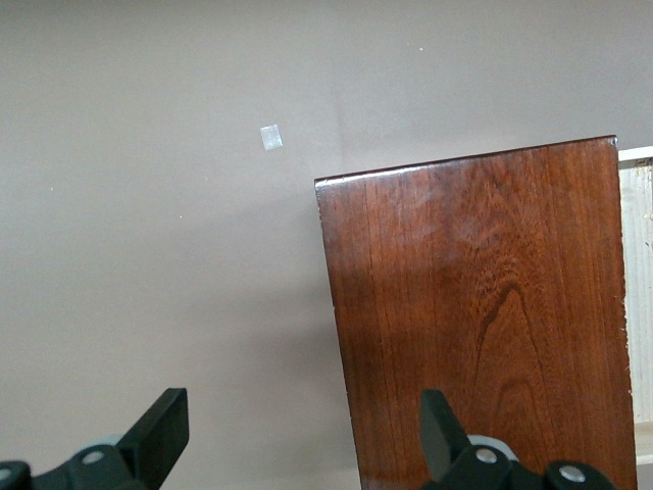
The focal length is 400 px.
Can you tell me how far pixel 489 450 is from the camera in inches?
4.10

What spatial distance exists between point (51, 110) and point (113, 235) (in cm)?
18.4

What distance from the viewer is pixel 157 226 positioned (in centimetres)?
54.8

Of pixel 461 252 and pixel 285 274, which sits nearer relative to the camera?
pixel 461 252

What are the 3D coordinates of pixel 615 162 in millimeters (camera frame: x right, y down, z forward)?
(240, -73, 329)

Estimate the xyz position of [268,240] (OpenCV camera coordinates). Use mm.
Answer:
(-84, -13, 549)

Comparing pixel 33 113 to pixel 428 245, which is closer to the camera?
pixel 428 245

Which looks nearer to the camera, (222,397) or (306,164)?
(306,164)

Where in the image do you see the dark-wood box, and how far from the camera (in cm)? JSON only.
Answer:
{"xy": [480, 316], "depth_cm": 34.6}

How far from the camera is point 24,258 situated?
555 millimetres

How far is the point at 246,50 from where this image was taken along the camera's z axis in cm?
51.8

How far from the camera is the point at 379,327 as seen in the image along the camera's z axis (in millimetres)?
348

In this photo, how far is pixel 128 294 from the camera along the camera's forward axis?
560 mm

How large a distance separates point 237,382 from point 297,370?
3.55 inches

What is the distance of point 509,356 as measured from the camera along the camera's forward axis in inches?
13.80

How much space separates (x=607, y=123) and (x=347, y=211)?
1.404 feet

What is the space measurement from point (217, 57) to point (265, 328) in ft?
1.224

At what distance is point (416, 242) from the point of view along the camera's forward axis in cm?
33.8
